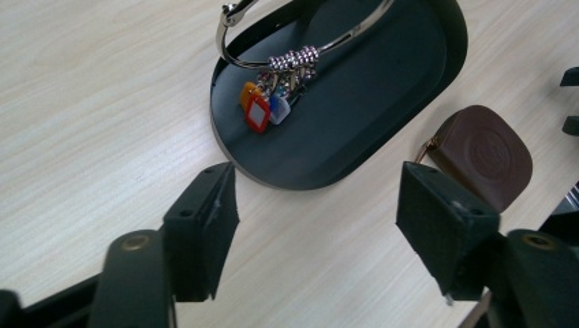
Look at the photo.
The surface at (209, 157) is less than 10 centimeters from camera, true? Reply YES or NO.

NO

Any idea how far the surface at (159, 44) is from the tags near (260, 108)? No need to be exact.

Roughly 11 centimeters

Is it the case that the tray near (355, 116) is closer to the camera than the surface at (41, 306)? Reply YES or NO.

NO

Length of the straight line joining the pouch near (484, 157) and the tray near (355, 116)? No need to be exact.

Roughly 14 centimeters

